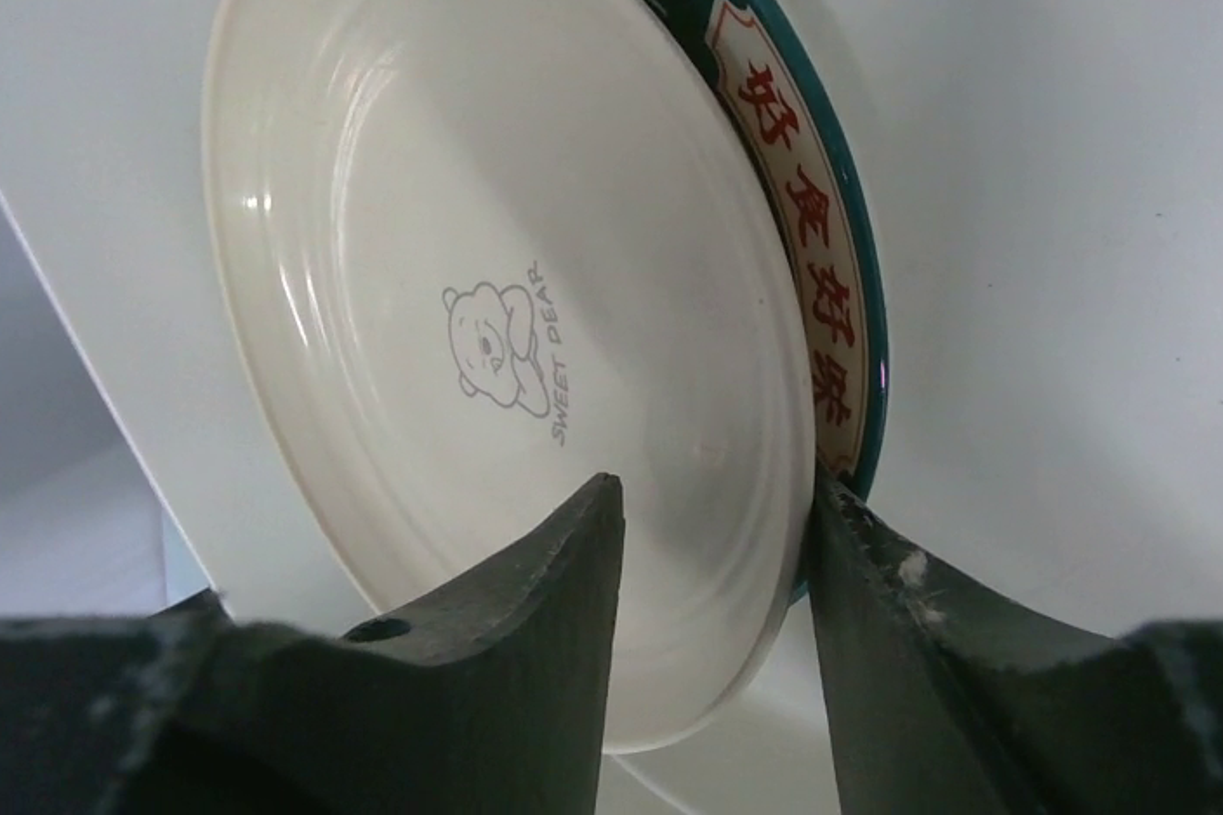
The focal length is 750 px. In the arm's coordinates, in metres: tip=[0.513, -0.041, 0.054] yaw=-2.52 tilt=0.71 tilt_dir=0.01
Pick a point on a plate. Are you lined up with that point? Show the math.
Plate: at (513, 294)
Where the gripper would land if lowered straight down: (727, 475)
Offset right in the picture ≈ -0.060 m
Offset up in the picture ≈ 0.027 m
Picture right, in the arm's axes = (cos(yaw), sin(yaw)) = (cos(-2.52), sin(-2.52)) = (-0.813, -0.582)
Picture up, in the arm's axes = (-sin(yaw), cos(yaw)) = (0.582, -0.813)
Move = offset right * picture right + offset up * picture up = -0.060 * (-0.813, -0.582) + 0.027 * (0.582, -0.813) = (0.064, 0.013) m
New position = tip + move = (0.513, -0.041) + (0.064, 0.013) = (0.577, -0.028) m
Distance to move = sqrt(0.064^2 + 0.013^2) = 0.065 m
Lined up (within 0.02 m)? 0.065 >= 0.02, so no
